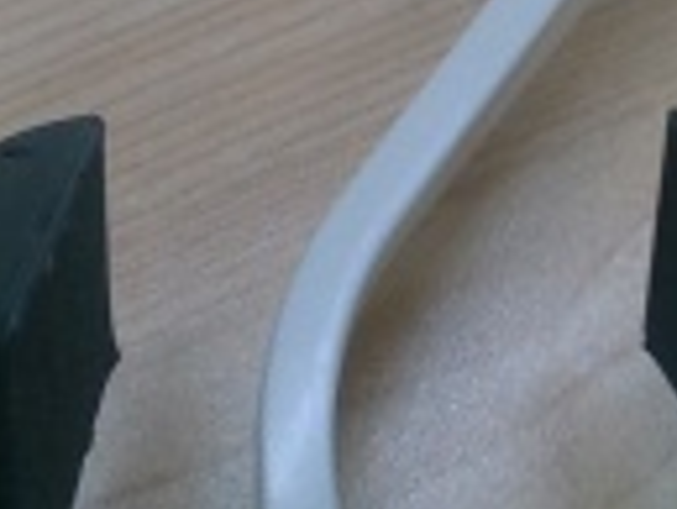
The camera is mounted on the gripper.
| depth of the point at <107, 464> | 127 mm |
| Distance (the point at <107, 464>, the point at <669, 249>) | 64 mm |
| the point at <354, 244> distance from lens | 101 mm |
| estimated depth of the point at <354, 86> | 146 mm |
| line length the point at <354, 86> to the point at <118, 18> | 34 mm |
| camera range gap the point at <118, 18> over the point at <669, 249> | 50 mm |
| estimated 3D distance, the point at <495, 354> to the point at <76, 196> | 60 mm |
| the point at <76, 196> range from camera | 88 mm |
